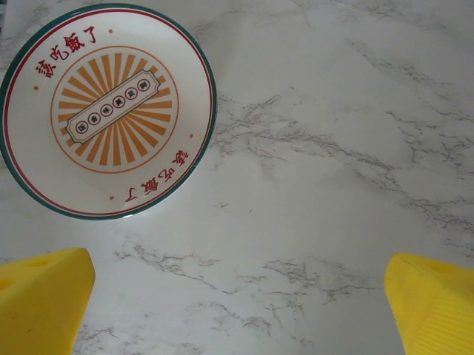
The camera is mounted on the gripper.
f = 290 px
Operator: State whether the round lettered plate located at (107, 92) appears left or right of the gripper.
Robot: left
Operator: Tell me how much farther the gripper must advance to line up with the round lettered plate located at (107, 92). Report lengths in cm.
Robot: 21.2
